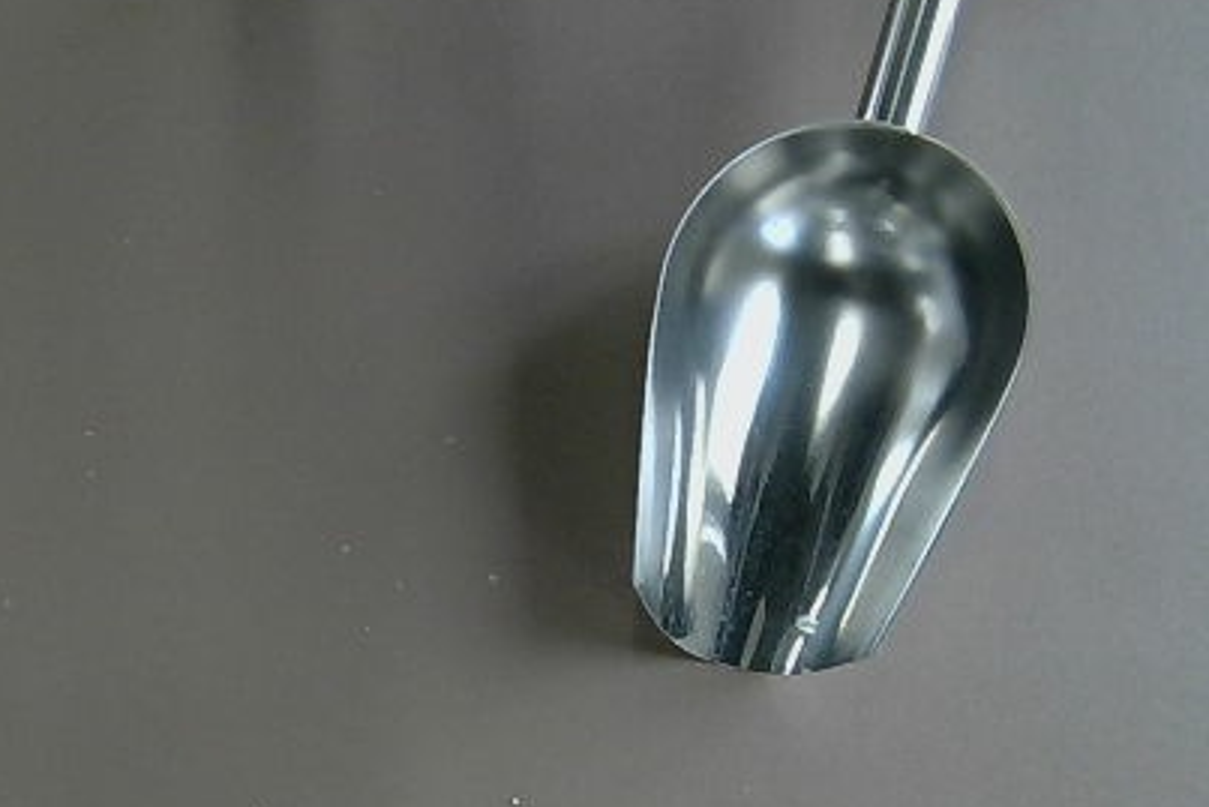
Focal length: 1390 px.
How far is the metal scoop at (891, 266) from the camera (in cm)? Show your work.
True span ~ 9.0 cm
Opposite edges: (676, 234), (1023, 287)
Span in the image = sqrt((1023 - 676)**2 + (287 - 234)**2) = 351 px
Depth = focal length * true span / span in the image = 1390 * 9.0 / 351 = 35.6 cm
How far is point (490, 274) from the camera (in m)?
0.406
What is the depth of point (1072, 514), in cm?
39.3
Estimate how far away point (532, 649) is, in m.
0.394
